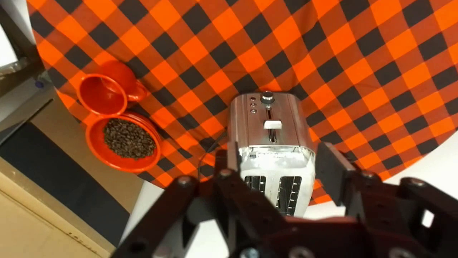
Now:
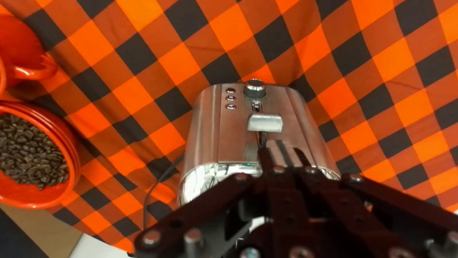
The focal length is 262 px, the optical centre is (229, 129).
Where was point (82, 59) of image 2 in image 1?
[159, 82]
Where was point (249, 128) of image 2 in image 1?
[264, 127]
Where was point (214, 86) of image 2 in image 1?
[242, 95]
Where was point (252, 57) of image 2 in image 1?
[265, 75]
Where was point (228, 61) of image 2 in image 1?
[250, 78]
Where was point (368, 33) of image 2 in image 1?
[340, 56]
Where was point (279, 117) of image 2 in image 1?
[280, 121]
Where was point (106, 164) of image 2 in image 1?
[172, 143]
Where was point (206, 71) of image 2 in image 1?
[236, 85]
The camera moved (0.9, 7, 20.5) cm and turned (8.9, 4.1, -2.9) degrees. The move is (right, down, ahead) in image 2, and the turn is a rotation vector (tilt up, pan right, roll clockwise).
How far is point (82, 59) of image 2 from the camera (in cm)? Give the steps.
In image 1: (159, 82)
Lens distortion: small
Without the rotation = (159, 82) rotated by (-8.9, -4.1, 2.9) degrees = (141, 119)
Shift in y = 119 - 59 = 60 px
Pixels from centre = 119 - 129 = -10 px
Depth = (focal length · move down - pixels from centre · move ahead) / shift = (262 · 7 - (-10) · 20.5) / 60 = (1834 - (-205)) / 60 = 2039 / 60 = 34.0 cm
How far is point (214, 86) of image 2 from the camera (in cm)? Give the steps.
In image 1: (242, 95)
Lens distortion: small
Without the rotation = (242, 95) rotated by (-8.9, -4.1, 2.9) degrees = (224, 136)
Shift in y = 136 - 86 = 50 px
Pixels from centre = 136 - 129 = 7 px
Depth = (focal length · move down - pixels from centre · move ahead) / shift = (262 · 7 - 7 · 20.5) / 50 = (1834 - 143.5) / 50 = 1690.5 / 50 = 33.8 cm
